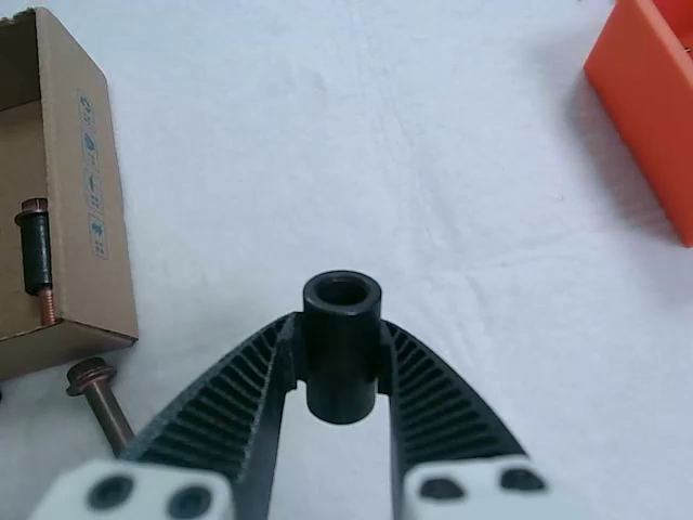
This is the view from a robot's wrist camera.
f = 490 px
<question>Can you tell how far point column 323, row 454 is from the camera in centimetres? A rough figure will do. Say it as you would aloud.</question>
<answer>Twenty centimetres.</answer>
<question>At what distance from the camera does point column 466, row 473 appear in centimetres? A rough figure will do. Say it as you would aloud.</question>
<answer>Eight centimetres.</answer>
<question>Which one is farther, camera-wise: point column 664, row 324 or point column 452, row 431?</question>
<answer>Point column 664, row 324.</answer>
<question>How far does the camera sit from point column 592, row 129 in centimetres? A rough figure will do. Say it as you would aloud.</question>
<answer>Twenty-three centimetres.</answer>
<question>Assess if point column 474, row 442 is at a larger distance from the camera than point column 52, row 134.</question>
<answer>No.</answer>
<question>Say how far point column 323, row 454 is from point column 474, row 442. In centimetres, please. A rough figure will do. Say it as you would aloud.</question>
<answer>Thirteen centimetres.</answer>
